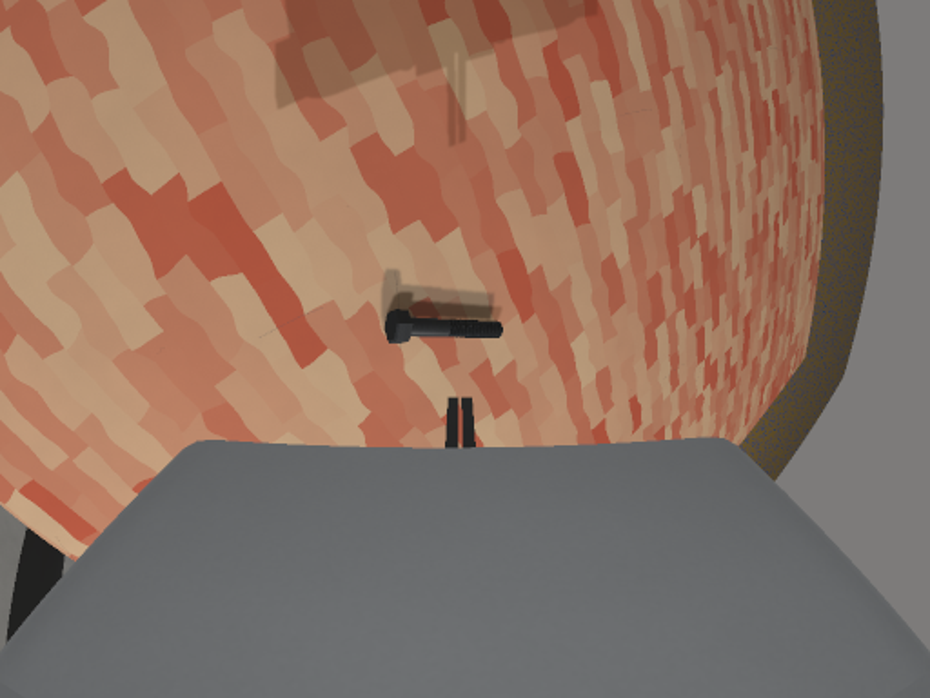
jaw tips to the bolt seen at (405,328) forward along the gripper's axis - 89 mm
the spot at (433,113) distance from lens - 197 mm
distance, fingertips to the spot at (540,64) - 193 mm
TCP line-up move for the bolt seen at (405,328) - left 26 mm; up 4 mm
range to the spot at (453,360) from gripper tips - 128 mm
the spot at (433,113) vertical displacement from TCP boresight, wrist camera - up 107 mm
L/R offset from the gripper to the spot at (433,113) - left 12 mm
